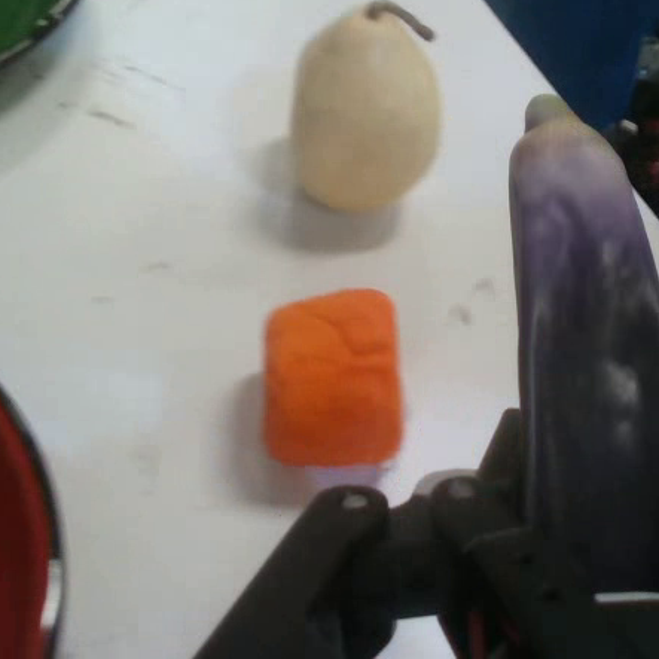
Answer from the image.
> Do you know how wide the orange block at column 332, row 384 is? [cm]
I'd put it at 4.4 cm.
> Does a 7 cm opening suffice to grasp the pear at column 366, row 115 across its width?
yes
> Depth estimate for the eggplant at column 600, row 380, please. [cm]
The eggplant at column 600, row 380 sits about 16.0 cm away.
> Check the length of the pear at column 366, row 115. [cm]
Somewhere around 8.4 cm.
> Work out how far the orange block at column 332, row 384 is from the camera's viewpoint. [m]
Depth: 0.300 m.
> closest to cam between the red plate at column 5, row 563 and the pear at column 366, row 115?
Closer: the red plate
